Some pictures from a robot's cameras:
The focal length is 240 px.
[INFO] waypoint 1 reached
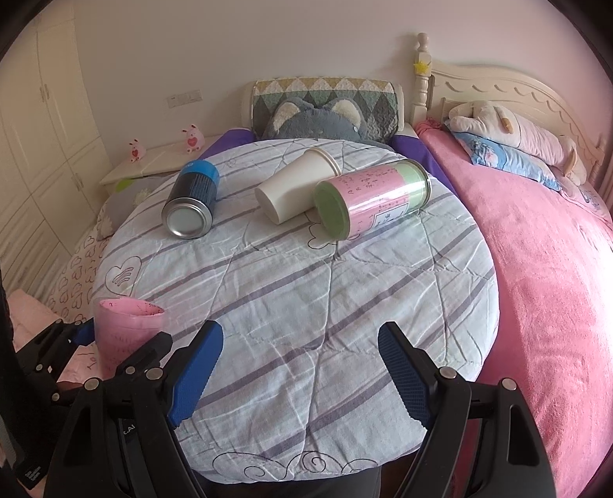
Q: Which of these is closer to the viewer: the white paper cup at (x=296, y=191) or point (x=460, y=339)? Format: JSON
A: {"result": "point (x=460, y=339)"}
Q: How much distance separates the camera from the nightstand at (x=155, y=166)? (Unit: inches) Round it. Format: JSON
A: {"result_in": 44}
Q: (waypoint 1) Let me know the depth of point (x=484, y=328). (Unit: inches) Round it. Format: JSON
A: {"result_in": 7}
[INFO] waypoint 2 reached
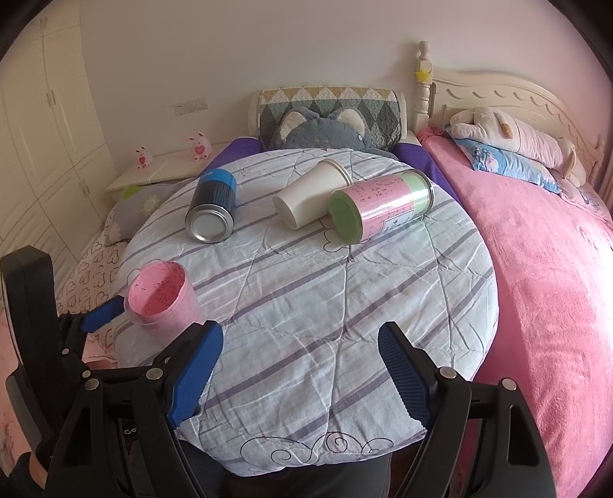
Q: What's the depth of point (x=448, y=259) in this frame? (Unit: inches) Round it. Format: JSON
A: {"result_in": 10}
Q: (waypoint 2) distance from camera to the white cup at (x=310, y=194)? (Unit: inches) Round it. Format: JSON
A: {"result_in": 12}
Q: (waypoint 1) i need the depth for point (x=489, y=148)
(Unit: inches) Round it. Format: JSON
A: {"result_in": 30}
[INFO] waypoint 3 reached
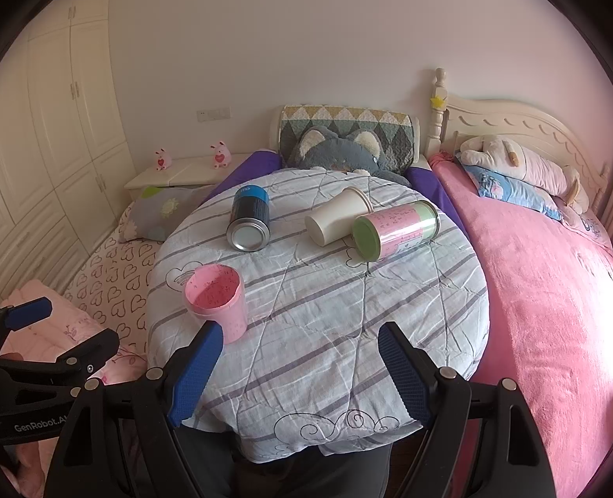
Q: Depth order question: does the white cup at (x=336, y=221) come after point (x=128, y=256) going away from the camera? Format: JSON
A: {"result": false}
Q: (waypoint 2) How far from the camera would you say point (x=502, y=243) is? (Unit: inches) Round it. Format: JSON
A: {"result_in": 19}
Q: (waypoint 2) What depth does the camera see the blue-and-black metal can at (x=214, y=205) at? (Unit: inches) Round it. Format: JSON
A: {"result_in": 11}
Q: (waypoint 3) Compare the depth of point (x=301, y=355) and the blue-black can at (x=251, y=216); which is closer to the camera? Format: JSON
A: {"result": "point (x=301, y=355)"}
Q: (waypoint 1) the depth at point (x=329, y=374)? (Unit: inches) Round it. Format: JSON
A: {"result_in": 6}
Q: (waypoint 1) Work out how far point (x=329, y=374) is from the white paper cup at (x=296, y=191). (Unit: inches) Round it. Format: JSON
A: {"result_in": 8}
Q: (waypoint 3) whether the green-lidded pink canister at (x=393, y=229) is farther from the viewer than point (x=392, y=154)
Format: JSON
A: {"result": false}
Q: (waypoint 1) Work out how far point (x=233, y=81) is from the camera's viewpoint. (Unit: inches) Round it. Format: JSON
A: {"result_in": 42}
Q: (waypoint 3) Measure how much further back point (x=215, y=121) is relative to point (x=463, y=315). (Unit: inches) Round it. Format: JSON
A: {"result_in": 42}
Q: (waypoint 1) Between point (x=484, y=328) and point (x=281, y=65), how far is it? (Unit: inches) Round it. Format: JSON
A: {"result_in": 53}
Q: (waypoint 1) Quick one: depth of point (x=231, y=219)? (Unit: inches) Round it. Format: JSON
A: {"result_in": 12}
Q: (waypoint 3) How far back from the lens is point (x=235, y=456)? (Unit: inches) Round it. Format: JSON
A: {"result_in": 13}
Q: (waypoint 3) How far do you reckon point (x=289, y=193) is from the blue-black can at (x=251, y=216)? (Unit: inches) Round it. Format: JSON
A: {"result_in": 8}
